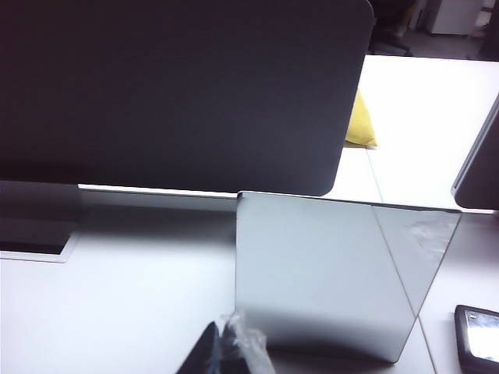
How far apart sideways are the gripper tips and the silver stand located at (327, 273), and in what direction? No need to be exact.
Right: 8 centimetres.
Measured only along the gripper's pointing direction, how far away from the fingertips is the silver stand located at (327, 273)? No need to be exact.
19 centimetres.
